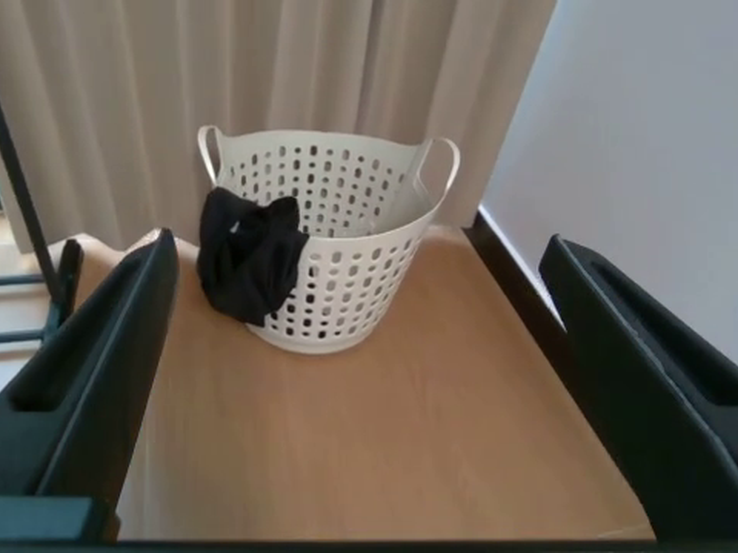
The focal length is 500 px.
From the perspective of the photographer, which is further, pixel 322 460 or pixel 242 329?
pixel 242 329

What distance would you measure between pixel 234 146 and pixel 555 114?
0.66 metres

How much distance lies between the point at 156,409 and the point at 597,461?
0.81m

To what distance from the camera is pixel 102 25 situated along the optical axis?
2.733 ft

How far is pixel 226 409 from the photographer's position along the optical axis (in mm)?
885

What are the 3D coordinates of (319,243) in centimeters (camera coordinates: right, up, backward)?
(-8.0, 5.2, -78.4)

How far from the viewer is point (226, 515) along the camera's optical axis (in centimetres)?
75.2

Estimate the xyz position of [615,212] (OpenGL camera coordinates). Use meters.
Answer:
(0.440, 0.115, -0.940)

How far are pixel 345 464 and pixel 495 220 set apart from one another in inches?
28.69

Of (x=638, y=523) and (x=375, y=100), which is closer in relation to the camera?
(x=638, y=523)

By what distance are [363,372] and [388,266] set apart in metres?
0.25

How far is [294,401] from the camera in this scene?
926 millimetres

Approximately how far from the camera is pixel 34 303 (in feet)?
3.19

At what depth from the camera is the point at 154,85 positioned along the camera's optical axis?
3.003 ft

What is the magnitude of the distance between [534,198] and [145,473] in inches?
37.32

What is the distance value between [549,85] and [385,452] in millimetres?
810

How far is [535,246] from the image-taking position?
1.15 metres

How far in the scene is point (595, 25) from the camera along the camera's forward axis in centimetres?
95.2

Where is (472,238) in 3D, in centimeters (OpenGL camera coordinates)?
(27.6, 10.2, -138.4)

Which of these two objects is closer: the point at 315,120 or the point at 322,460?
the point at 322,460

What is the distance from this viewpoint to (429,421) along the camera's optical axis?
951mm
